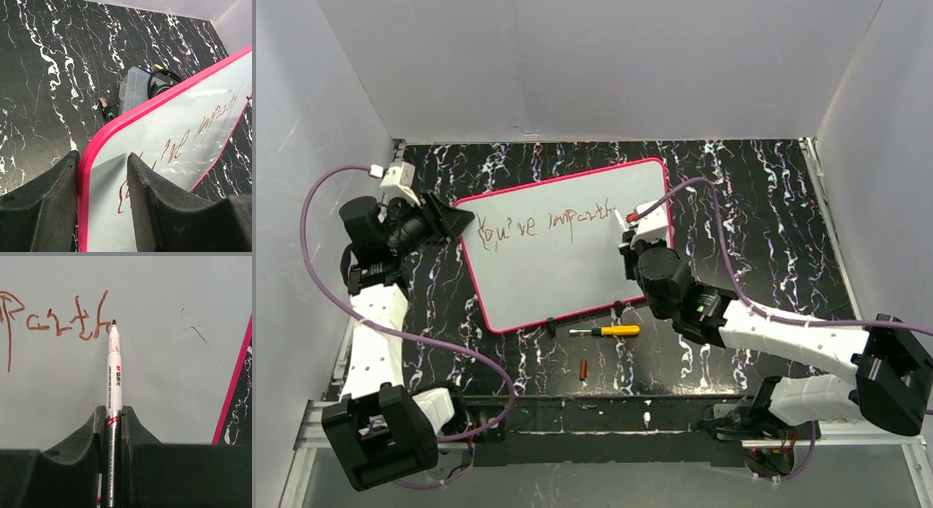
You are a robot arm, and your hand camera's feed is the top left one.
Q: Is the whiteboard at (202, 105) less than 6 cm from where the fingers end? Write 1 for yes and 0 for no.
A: 0
